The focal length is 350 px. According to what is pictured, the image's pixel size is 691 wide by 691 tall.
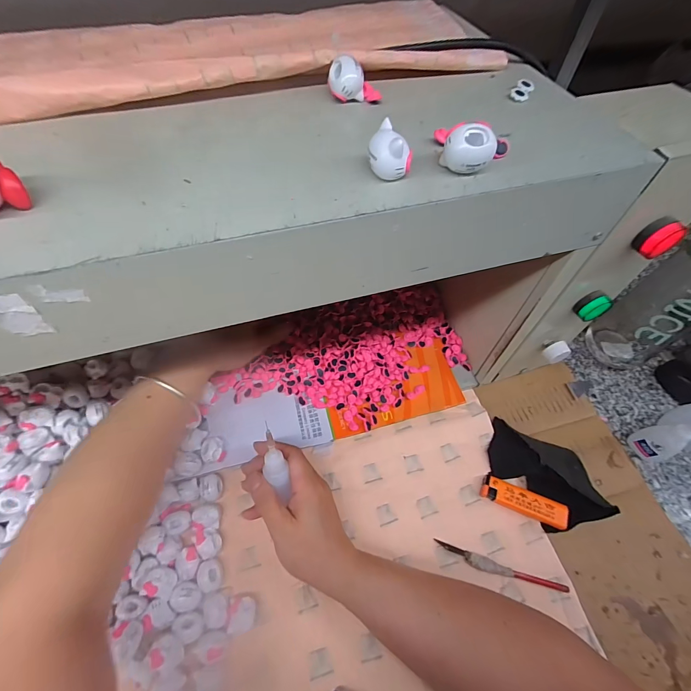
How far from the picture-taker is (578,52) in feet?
1.641

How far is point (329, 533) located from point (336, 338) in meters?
0.216

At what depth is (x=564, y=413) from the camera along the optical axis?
406mm

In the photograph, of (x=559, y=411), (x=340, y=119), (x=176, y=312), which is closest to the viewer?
(x=176, y=312)

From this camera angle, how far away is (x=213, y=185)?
17.9 centimetres

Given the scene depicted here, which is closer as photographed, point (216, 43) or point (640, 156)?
point (640, 156)

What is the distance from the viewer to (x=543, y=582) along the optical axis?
31.7 centimetres

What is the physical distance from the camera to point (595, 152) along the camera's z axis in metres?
0.200

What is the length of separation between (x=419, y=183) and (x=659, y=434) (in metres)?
0.374

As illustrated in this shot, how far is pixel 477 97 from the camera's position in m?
0.235

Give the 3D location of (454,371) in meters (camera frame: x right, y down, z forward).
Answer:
(0.130, 0.031, 0.419)

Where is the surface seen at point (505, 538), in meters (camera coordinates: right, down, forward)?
(0.155, 0.187, 0.339)

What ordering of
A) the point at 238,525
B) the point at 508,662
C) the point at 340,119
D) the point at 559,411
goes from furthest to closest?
the point at 559,411 → the point at 238,525 → the point at 508,662 → the point at 340,119

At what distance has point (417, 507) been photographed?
0.351 metres

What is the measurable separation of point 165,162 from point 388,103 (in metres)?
0.146

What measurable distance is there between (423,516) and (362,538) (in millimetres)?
65

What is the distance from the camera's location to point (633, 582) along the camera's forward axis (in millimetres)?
319

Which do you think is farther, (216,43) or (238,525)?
(238,525)

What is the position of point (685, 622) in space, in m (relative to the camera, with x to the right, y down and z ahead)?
(0.294, 0.240, 0.303)

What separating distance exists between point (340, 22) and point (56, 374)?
1.416ft

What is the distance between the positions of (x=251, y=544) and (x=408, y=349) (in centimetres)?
26.7

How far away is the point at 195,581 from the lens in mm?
303

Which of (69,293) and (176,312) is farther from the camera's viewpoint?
(176,312)
